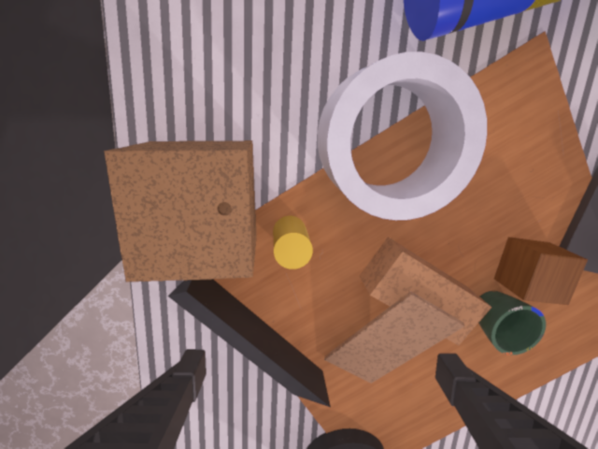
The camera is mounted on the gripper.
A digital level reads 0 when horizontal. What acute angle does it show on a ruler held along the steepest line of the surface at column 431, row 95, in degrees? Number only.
90

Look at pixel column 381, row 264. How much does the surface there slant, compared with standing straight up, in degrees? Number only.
0

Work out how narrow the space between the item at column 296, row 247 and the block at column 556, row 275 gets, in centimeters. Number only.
17.6

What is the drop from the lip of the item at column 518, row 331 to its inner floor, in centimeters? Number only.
3.6

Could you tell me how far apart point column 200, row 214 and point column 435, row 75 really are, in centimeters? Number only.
16.5

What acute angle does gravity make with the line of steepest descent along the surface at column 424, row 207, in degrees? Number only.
90

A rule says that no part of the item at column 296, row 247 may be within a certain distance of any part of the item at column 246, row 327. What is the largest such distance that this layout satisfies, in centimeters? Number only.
6.1

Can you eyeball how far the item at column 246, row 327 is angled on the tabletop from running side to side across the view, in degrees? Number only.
46

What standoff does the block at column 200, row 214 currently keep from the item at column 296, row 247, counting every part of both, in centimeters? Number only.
1.3

